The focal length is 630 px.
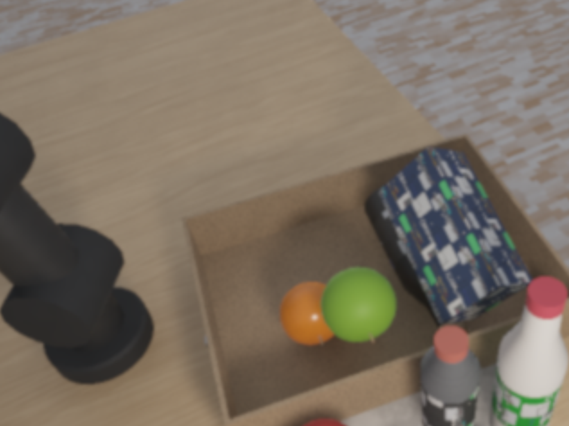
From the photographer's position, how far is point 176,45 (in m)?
1.280

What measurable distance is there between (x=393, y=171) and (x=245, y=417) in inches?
15.70

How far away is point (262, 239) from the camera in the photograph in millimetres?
874

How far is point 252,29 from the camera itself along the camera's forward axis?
1281mm

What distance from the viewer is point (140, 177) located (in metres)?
1.016

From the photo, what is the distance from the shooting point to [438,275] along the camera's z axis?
0.660 m

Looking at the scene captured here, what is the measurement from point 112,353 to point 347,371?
270mm

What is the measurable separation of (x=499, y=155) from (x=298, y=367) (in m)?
1.388

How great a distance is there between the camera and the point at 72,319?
0.676 meters

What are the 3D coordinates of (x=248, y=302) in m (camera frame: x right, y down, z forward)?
(-0.044, 0.114, 0.804)

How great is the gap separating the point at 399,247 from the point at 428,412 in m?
0.217

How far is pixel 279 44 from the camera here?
1228mm

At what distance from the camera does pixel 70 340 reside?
0.711 m

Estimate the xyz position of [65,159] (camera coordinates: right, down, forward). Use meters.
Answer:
(-0.351, -0.087, 1.079)

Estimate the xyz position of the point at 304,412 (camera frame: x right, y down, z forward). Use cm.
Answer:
(2.1, 20.3, 63.8)

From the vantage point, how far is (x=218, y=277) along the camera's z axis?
842 mm
